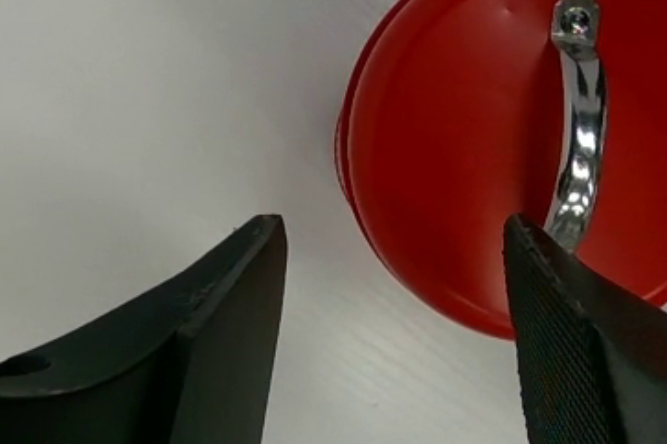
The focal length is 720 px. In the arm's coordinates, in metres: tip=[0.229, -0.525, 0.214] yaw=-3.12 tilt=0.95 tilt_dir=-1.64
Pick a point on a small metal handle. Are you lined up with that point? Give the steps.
Small metal handle: at (577, 11)
Spot straight below the gripper: (374, 224)
Gap right in the picture: about 0.049 m
Gap up in the picture: about 0.053 m
Picture right, in the arm's axes = (cos(yaw), sin(yaw)) = (cos(-3.12), sin(-3.12)) = (-1.000, -0.022)
Picture up, in the arm's axes = (-sin(yaw), cos(yaw)) = (0.022, -1.000)
Move = gap right * picture right + gap up * picture up = 0.049 * (-1.000, -0.022) + 0.053 * (0.022, -1.000) = (-0.048, -0.054) m
Target = tip + move = (0.229, -0.525) + (-0.048, -0.054) = (0.181, -0.579) m
Distance to move = sqrt((-0.048)^2 + (-0.054)^2) = 0.072 m
Lined up (within 0.02 m)? 0.072 >= 0.02, so no
